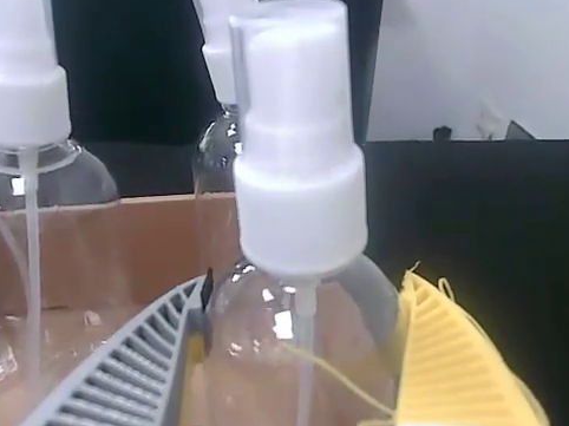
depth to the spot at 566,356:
11.3 inches
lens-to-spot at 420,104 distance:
64.7 inches
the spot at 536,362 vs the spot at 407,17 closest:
the spot at 536,362
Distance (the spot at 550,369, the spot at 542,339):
1.1 inches
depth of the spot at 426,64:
62.8 inches
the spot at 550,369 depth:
10.9 inches
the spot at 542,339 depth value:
11.8 inches
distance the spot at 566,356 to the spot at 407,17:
57.2 inches
